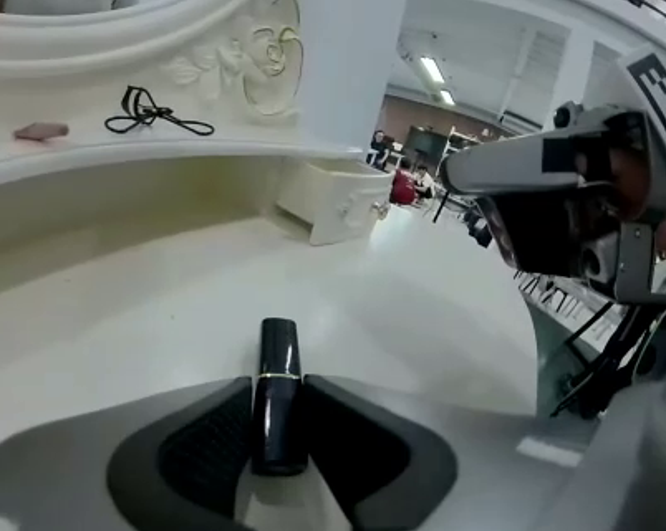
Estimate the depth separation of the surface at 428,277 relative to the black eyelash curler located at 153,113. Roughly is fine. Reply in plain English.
With the black eyelash curler located at 153,113 set to zero depth, the surface at 428,277 sits at 13 cm.
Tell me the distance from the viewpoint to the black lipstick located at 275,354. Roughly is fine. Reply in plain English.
In this image, the depth of the black lipstick located at 275,354 is roughly 11 cm.
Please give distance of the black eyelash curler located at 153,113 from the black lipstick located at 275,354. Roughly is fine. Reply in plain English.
Going straight from the black eyelash curler located at 153,113 to the black lipstick located at 275,354 covers 21 cm.
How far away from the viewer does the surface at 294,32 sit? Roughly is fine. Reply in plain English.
In camera coordinates, the surface at 294,32 has a depth of 27 cm.
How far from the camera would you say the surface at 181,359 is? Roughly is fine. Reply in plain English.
The estimated depth of the surface at 181,359 from the camera is 11 cm.
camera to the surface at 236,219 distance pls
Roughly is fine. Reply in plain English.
The depth of the surface at 236,219 is 25 cm.
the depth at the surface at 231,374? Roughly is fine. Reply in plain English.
The surface at 231,374 sits 12 cm from the camera.
